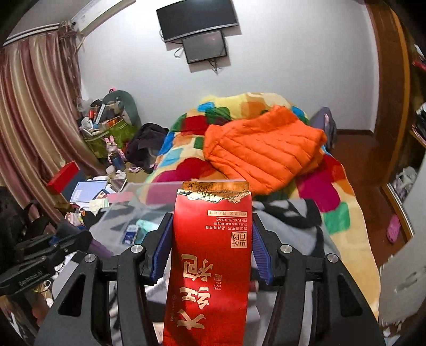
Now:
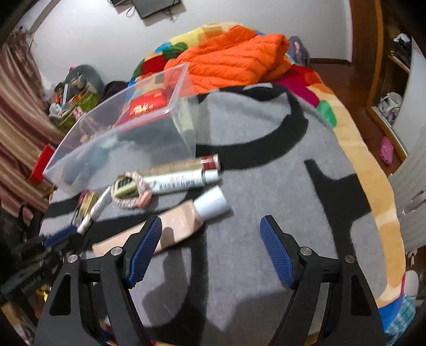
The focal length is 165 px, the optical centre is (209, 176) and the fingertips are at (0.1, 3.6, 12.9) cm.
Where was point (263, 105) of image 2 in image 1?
[295, 233]
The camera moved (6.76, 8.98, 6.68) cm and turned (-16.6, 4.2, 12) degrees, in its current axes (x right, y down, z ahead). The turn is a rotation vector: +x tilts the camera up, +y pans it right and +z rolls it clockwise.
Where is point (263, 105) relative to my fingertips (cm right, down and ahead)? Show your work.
In image 1: (295, 233)
Lens distortion: too large to triangulate
Depth by eye ≈ 19.1 cm
Right of the camera ≈ 6.9 cm
Down from the camera ≈ -9.2 cm
From the fingertips = (right, down, depth) - fingertips = (6.9, -9.2, 19.1) - (0.1, 3.6, 12.9) = (6.8, -12.8, 6.2) cm
Between the fingers? no
